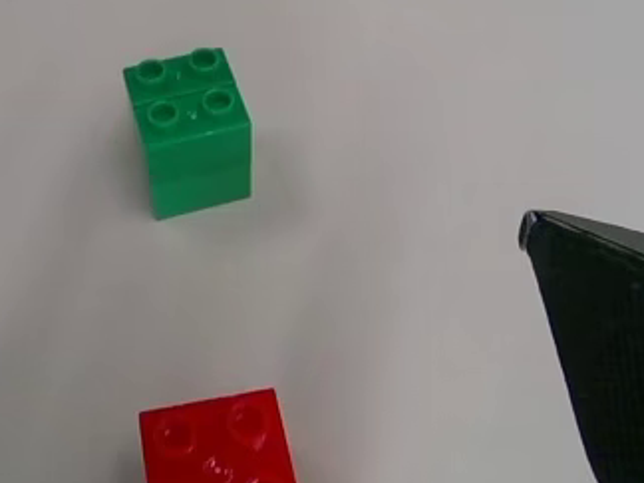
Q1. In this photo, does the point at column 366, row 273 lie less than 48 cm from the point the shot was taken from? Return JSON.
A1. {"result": true}

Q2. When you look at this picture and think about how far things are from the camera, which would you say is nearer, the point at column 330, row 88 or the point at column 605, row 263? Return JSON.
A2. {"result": "point at column 605, row 263"}

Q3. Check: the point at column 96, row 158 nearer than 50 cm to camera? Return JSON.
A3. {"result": true}

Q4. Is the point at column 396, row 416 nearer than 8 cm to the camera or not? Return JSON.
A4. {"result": false}

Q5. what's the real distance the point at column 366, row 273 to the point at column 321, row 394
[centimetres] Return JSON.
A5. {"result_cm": 3.9}

